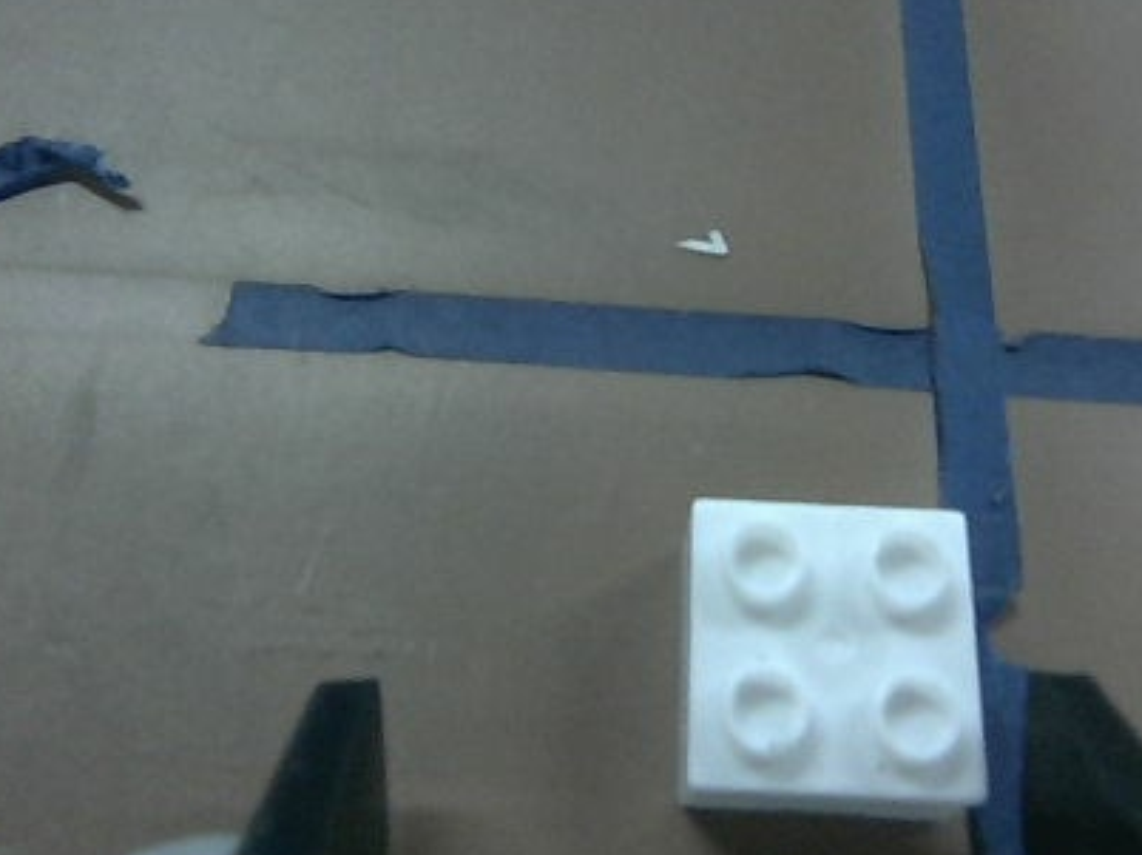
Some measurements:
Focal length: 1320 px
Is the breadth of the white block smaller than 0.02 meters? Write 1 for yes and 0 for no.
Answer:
0
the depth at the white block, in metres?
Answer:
Close to 0.142 meters.
